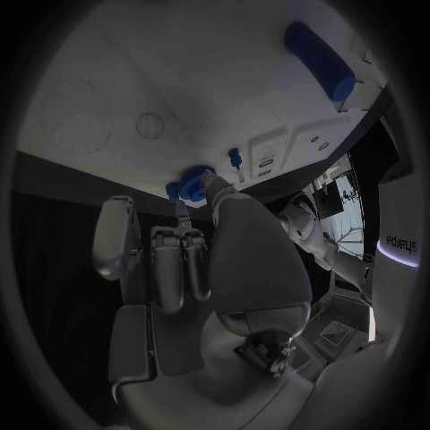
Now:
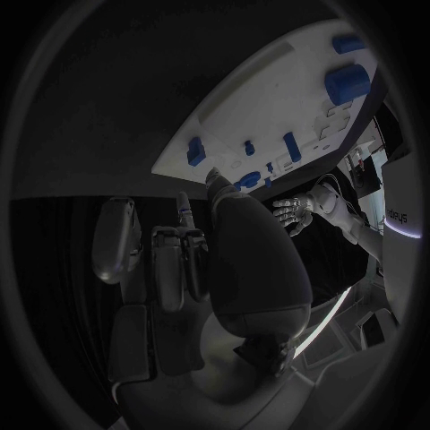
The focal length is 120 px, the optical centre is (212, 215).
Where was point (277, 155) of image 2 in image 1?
[252, 131]
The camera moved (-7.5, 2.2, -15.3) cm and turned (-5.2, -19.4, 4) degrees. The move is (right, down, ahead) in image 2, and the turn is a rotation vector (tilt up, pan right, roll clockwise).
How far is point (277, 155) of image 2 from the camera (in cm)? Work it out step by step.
Match in image 1: (252, 131)
Lens distortion: too large to triangulate
Depth ≈ 24.4 cm
